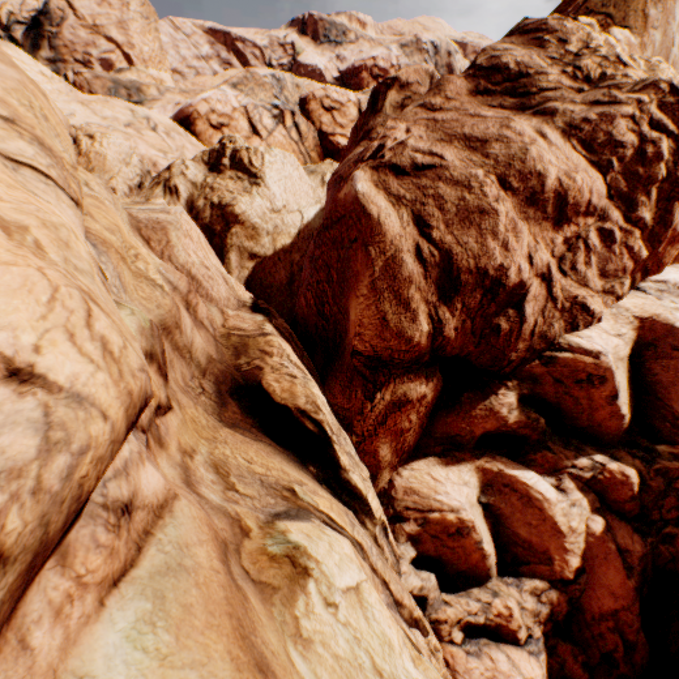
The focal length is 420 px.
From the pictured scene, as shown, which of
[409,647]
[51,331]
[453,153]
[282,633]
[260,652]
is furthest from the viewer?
[453,153]

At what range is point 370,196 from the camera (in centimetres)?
1360

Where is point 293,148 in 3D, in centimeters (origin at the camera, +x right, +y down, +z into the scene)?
(-493, -2059, 4705)

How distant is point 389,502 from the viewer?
13551mm

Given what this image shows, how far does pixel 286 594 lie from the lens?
19.4 ft

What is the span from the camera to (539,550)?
1198 centimetres

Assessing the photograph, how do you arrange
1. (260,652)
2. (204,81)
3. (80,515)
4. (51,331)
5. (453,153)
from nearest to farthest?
(51,331) < (80,515) < (260,652) < (453,153) < (204,81)

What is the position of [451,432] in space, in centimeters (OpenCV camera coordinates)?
(393, 330, 1432)

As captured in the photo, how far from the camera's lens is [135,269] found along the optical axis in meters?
10.8

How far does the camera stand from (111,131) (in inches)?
1250

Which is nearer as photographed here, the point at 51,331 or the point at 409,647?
the point at 51,331

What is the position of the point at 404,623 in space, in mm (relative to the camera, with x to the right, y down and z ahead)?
(1410, 6189, 8656)

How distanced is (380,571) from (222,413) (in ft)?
18.0

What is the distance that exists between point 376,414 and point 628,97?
14389 mm

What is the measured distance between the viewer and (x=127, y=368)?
4217mm

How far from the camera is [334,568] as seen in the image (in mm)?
6627

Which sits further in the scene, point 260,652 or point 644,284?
point 644,284

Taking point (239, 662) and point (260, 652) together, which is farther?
point (260, 652)

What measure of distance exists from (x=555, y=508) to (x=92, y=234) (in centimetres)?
1414

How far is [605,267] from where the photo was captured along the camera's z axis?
14.5 m

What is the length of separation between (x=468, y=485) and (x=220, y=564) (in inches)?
385

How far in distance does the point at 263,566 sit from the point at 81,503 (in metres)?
3.58

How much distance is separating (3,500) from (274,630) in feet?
12.5
